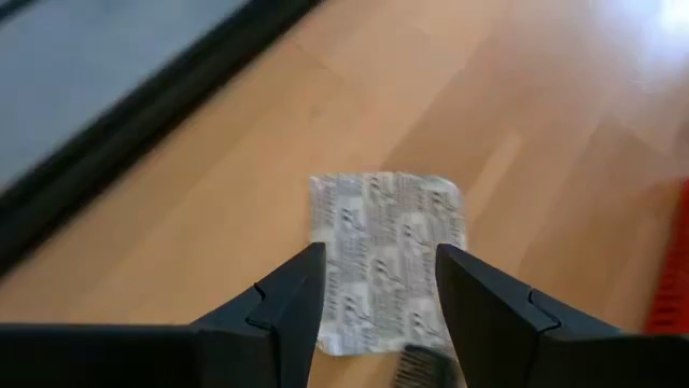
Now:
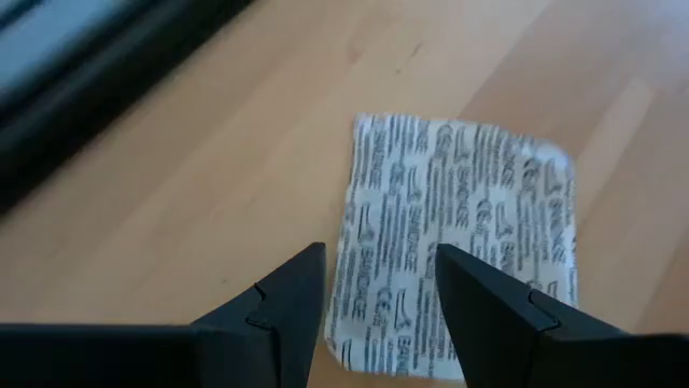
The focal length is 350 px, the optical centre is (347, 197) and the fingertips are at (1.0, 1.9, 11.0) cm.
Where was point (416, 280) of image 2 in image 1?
[369, 288]
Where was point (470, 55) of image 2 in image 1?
[391, 124]
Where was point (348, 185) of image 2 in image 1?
[308, 228]
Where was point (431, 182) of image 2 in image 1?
[368, 217]
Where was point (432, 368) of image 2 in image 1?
[388, 346]
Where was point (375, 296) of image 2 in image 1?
[342, 303]
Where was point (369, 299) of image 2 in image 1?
[338, 305]
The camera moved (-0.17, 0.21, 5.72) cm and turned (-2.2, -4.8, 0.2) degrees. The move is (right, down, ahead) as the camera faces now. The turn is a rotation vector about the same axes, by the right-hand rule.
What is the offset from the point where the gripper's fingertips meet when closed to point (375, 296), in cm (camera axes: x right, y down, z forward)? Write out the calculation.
Same point in image 1: (342, 303)
Lens distortion: small
With the camera's turn undone = (342, 303) rotated by (2.2, 4.8, -0.2) degrees = (372, 289)
Parallax in y = 289 − 296 = -7 px, too small to triangulate
Depth ≈ 11.3 cm
Right of the camera = (x − centre x) × depth ÷ focal length = (375 − 347) × 11.3 ÷ 350 = 0.9 cm
Down from the camera = (y − centre y) × depth ÷ focal length = (296 − 197) × 11.3 ÷ 350 = 3.2 cm
From the fingertips = (right, down, depth) − fingertips = (0.9, 3.2, 11.3) − (1.0, 1.9, 11.0) = (-0.1, 1.3, 0.3) cm
Would the fingertips close on that exact spot? maybe
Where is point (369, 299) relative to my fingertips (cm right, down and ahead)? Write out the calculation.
Same point in image 1: (338, 305)
Lens distortion: small
With the camera's turn undone = (338, 305) rotated by (2.2, 4.8, -0.2) degrees = (368, 291)
Parallax in y = 291 − 299 = -8 px, too small to triangulate
Depth ≈ 11.3 cm
Right of the camera = (x − centre x) × depth ÷ focal length = (369 − 347) × 11.3 ÷ 350 = 0.7 cm
Down from the camera = (y − centre y) × depth ÷ focal length = (299 − 197) × 11.3 ÷ 350 = 3.3 cm
From the fingertips = (right, down, depth) − fingertips = (0.7, 3.3, 11.3) − (1.0, 1.9, 11.0) = (-0.3, 1.4, 0.3) cm
Would the fingertips close on that exact spot? maybe
